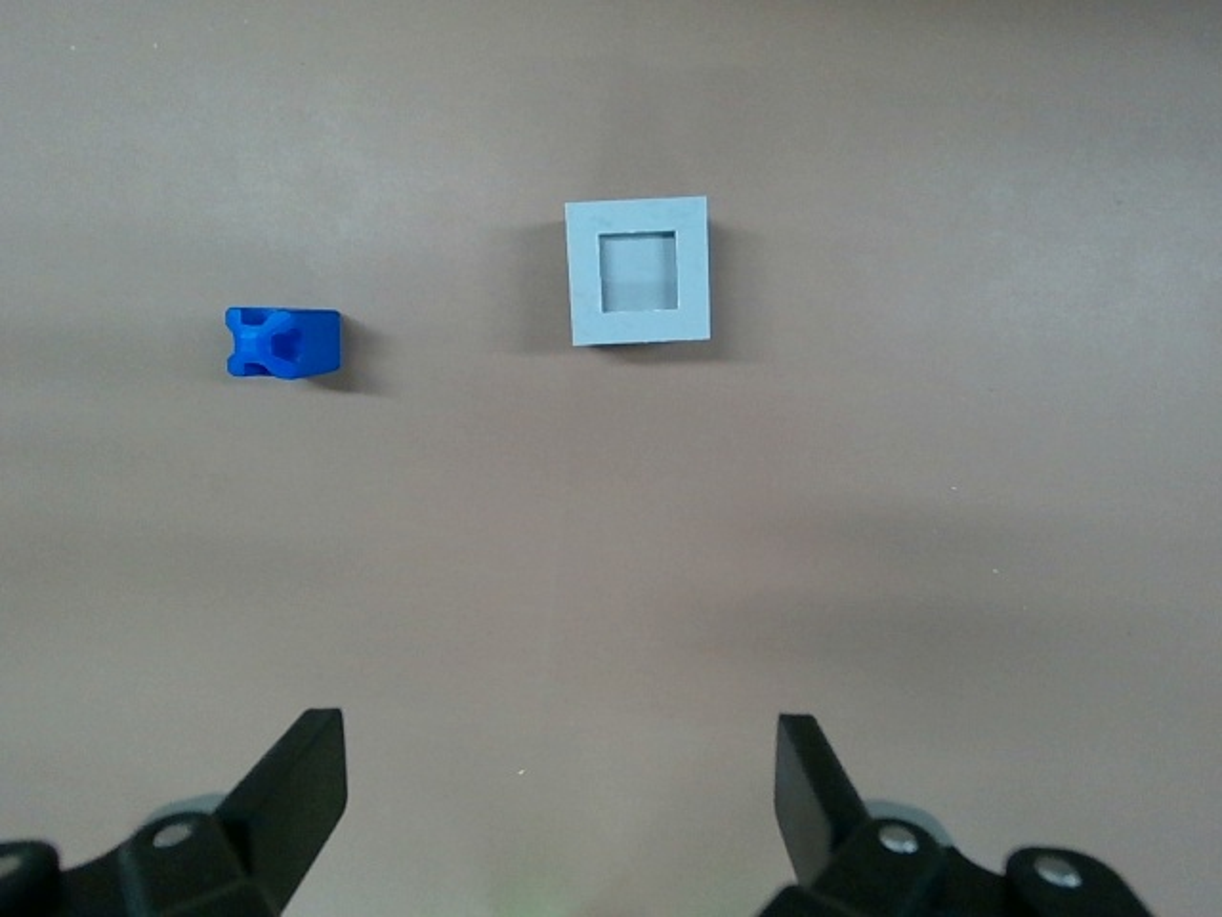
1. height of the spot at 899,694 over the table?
0.000 metres
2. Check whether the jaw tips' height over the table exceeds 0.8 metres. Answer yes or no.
No
